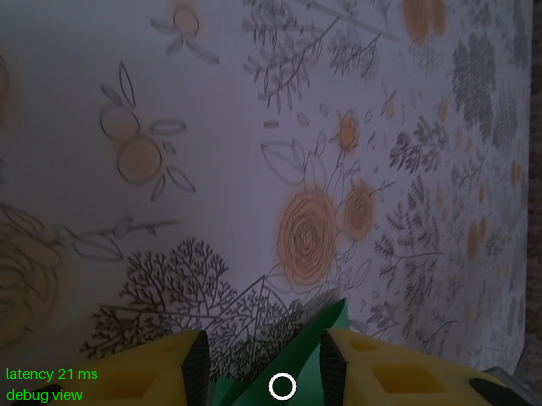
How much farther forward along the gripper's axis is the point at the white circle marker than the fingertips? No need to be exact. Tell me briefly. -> Still 1 centimetre.
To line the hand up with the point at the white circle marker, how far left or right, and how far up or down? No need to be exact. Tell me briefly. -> Move the gripper 1 centimetre right and 3 centimetres down.
